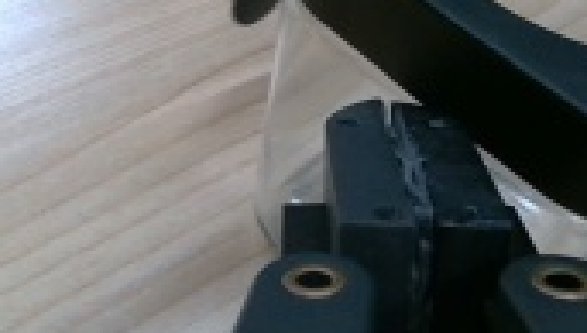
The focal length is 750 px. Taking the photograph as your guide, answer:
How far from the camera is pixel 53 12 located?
203 millimetres

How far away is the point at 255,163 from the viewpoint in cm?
17.9

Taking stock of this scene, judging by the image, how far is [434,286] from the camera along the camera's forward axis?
0.256 feet

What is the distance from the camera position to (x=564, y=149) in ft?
0.277

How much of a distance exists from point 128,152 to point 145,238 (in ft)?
0.080

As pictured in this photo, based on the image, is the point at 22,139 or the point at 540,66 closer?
the point at 540,66

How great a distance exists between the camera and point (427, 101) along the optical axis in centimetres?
9.0

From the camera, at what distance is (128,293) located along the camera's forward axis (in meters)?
0.153

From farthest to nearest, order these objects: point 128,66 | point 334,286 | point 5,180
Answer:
point 128,66
point 5,180
point 334,286

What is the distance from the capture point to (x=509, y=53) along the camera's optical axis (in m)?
0.088

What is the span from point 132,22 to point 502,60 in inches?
5.41

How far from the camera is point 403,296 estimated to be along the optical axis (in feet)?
0.257

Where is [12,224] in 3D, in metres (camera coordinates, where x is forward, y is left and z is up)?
(0.159, 0.059, -0.012)

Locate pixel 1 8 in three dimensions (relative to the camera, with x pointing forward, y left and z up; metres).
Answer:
(0.201, 0.078, 0.042)

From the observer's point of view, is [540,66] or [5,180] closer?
[540,66]

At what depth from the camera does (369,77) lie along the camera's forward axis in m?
0.097

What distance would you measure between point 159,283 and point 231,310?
16 millimetres

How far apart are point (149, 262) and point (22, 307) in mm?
26

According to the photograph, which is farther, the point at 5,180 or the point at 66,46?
the point at 66,46

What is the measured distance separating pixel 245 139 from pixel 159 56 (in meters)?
0.035

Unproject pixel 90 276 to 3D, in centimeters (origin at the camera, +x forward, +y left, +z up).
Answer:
(15.4, 4.1, -2.2)

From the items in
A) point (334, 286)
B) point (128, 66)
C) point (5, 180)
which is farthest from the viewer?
point (128, 66)
